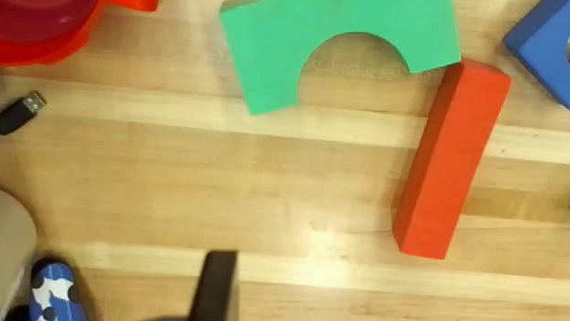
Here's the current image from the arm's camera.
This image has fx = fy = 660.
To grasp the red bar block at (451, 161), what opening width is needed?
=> about 4.6 cm
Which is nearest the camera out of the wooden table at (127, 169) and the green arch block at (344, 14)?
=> the green arch block
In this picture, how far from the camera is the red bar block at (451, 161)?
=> about 48.2 cm
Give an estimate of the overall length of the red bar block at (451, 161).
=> about 15.1 cm
